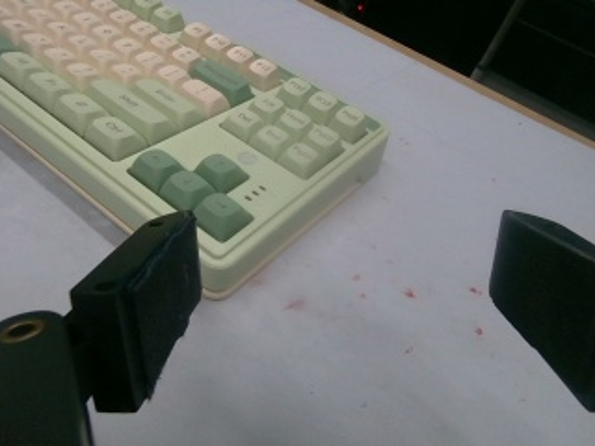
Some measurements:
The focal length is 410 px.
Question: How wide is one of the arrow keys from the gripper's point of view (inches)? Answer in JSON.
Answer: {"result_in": 0.6}

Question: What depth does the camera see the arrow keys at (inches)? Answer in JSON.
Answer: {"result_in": 6.6}

